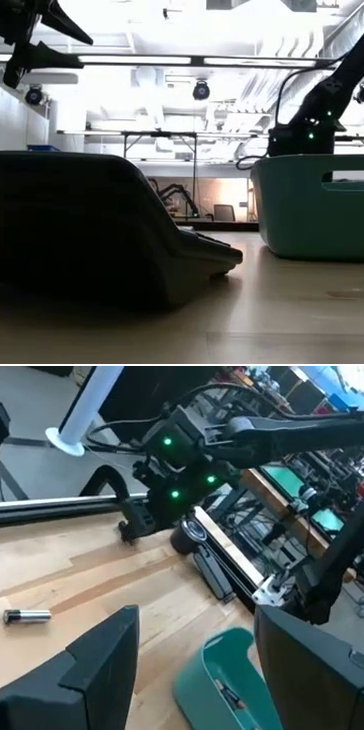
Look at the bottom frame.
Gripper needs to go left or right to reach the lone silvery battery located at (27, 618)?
Left

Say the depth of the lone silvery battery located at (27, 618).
Roughly 38.9 cm

